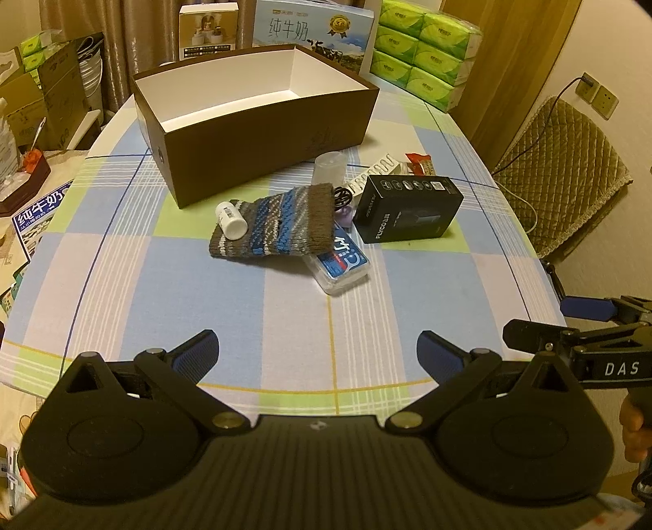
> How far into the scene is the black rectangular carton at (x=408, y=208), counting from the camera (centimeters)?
35 centimeters
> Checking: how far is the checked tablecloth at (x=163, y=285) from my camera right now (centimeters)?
30 centimeters
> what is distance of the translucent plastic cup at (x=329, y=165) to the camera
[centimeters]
36 centimeters
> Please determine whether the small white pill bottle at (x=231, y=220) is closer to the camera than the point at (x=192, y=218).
yep
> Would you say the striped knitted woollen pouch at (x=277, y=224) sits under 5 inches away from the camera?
nope
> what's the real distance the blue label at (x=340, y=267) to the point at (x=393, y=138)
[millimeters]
363 millimeters
